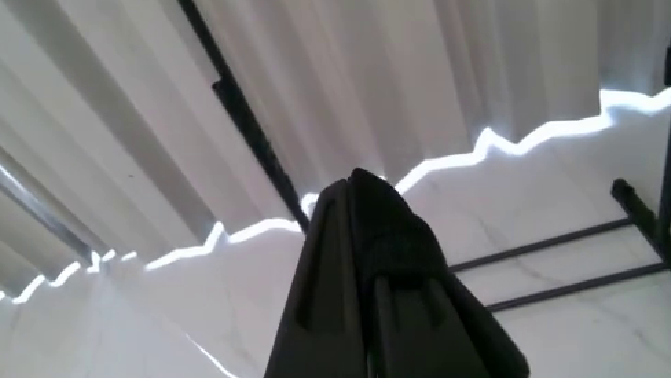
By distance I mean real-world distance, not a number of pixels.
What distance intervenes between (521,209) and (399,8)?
2.106 feet

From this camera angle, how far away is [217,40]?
121.0 cm

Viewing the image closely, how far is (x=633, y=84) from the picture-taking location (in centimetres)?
138.3

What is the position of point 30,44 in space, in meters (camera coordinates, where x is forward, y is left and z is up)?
(1.169, 0.823, 0.391)

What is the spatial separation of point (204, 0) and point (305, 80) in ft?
1.135

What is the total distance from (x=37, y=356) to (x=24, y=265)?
408mm

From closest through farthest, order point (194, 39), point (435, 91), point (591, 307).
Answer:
point (591, 307)
point (194, 39)
point (435, 91)

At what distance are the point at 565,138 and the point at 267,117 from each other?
2.995ft

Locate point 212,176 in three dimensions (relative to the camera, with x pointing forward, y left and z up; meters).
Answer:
(1.502, 0.418, 0.040)

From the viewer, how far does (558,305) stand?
3.386 ft

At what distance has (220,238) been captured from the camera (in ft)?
5.280

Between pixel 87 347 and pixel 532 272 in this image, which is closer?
pixel 532 272

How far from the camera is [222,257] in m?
1.529

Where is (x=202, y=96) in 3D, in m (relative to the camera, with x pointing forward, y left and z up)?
(1.308, 0.391, 0.270)

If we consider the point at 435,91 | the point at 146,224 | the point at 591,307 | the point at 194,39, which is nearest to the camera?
the point at 591,307

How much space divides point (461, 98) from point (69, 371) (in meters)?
1.536

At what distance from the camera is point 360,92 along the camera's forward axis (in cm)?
134.3

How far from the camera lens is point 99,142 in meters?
1.372

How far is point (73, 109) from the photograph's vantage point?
51.02 inches

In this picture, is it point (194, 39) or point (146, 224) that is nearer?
point (194, 39)

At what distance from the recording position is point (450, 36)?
126.1 centimetres

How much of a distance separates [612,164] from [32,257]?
2.045m

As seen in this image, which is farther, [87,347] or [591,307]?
[87,347]
